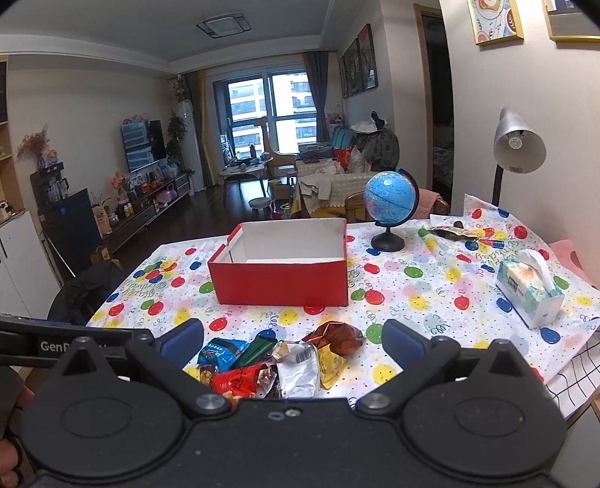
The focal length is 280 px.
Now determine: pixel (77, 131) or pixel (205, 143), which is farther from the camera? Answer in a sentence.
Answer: I'd go with pixel (205, 143).
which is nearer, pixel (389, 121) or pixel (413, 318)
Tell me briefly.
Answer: Closer: pixel (413, 318)
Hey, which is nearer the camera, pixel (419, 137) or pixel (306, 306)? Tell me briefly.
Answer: Should be pixel (306, 306).
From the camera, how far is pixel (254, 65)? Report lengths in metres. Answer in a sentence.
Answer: I'd estimate 4.20 m.
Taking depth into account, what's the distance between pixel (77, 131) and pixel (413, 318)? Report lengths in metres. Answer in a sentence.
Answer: I'd say 3.46 m.
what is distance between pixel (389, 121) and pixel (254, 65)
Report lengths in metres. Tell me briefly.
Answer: Roughly 3.45 m.
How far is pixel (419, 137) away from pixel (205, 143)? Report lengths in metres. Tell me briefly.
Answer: 3.90 m or so.
